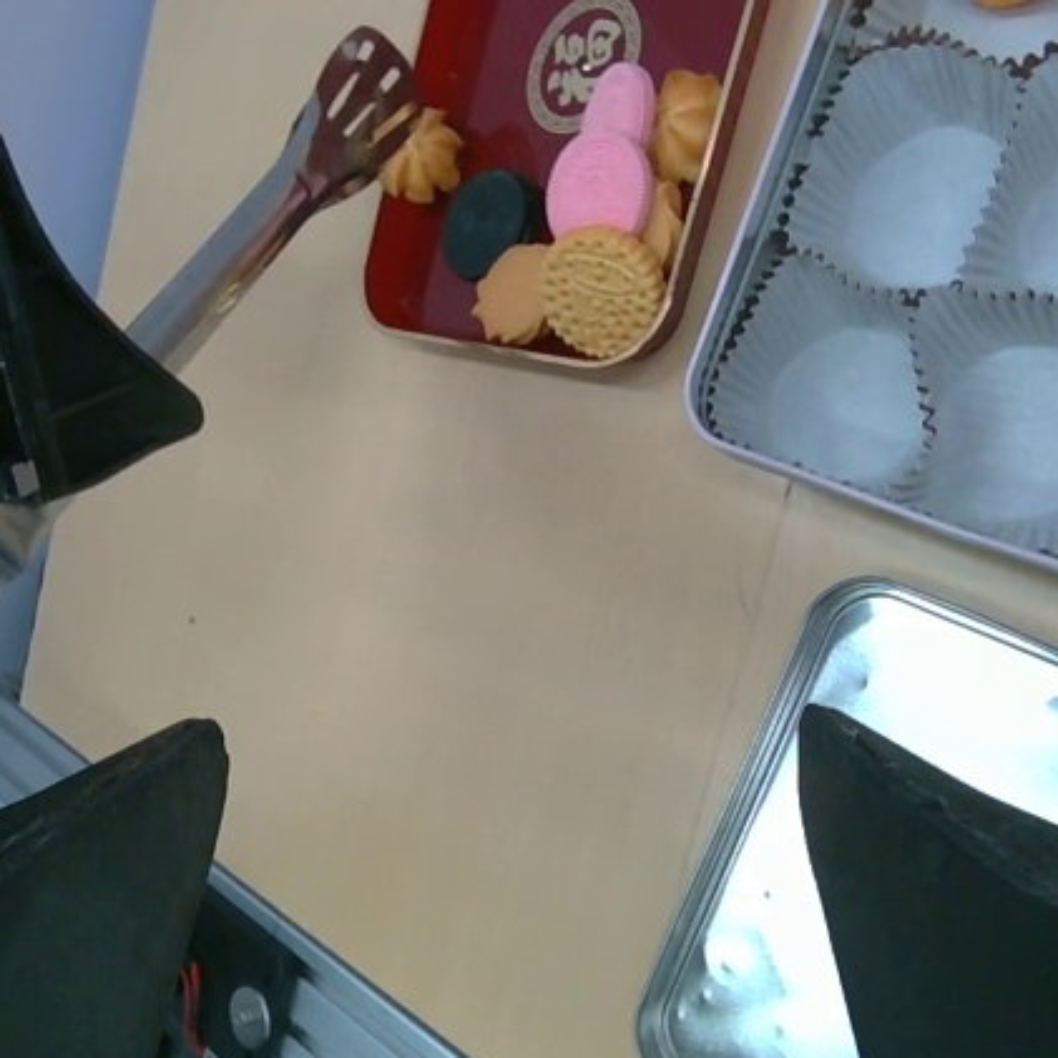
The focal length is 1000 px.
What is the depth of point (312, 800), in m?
0.467
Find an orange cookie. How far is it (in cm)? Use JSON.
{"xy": [513, 290], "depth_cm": 37.8}
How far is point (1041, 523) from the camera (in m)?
0.269
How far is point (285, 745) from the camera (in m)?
0.483
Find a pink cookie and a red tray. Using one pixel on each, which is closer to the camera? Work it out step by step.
Pink cookie: pixel (601, 182), depth ≈ 34.5 cm
Red tray: pixel (513, 64), depth ≈ 41.6 cm
Depths: 34.5 < 41.6
Closer: pink cookie
